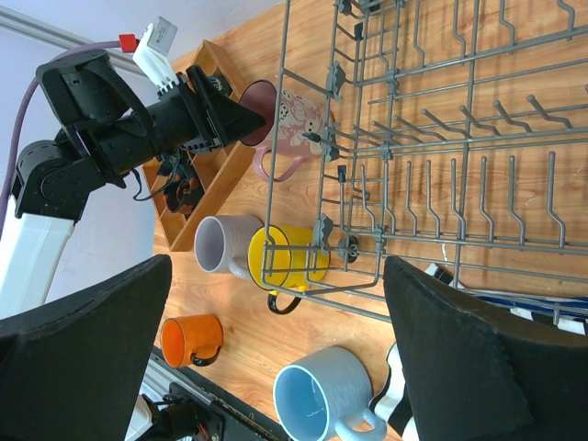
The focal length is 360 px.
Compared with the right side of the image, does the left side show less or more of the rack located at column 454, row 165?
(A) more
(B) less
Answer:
(B) less
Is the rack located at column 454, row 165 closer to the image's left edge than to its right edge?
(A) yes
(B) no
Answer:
(B) no
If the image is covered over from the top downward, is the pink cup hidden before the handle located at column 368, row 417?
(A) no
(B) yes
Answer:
(B) yes
